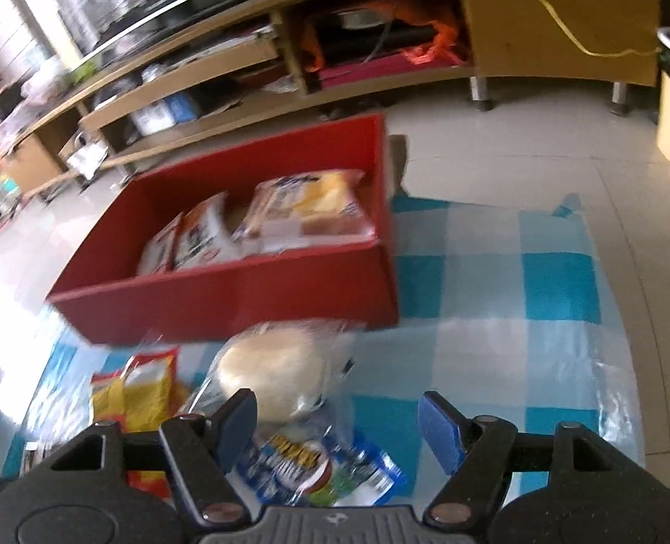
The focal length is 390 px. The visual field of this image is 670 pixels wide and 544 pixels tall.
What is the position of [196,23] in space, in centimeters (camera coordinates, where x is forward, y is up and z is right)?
(75.4, 60.8, -33.0)

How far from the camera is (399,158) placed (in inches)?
15.30

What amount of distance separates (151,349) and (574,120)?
932 millimetres

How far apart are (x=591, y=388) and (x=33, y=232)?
1932 millimetres

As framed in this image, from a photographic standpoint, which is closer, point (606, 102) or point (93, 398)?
point (93, 398)

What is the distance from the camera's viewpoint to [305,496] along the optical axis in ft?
0.57

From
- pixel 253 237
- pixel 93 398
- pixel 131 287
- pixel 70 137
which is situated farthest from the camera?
pixel 70 137

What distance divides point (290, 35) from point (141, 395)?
800 millimetres

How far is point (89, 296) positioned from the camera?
9.70 inches

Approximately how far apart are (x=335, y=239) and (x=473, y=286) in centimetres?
9.5

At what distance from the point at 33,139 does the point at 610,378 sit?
1.71 meters

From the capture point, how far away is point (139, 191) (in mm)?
387

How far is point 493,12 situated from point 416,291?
657mm

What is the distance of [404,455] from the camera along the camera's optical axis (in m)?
0.19

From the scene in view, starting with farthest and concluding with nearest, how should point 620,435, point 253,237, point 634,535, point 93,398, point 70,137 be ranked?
point 70,137 > point 253,237 > point 93,398 > point 620,435 > point 634,535

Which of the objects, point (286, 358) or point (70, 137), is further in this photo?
point (70, 137)

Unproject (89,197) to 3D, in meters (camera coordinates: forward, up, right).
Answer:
(1.269, 0.310, -0.946)

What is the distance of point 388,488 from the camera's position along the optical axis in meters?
0.17

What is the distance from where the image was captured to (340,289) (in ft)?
0.71

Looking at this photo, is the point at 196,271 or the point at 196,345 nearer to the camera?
the point at 196,271

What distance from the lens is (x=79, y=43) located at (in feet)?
2.97

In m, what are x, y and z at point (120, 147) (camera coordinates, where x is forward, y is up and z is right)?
(1.082, 0.421, -0.693)

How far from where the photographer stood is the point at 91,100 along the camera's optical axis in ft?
3.04
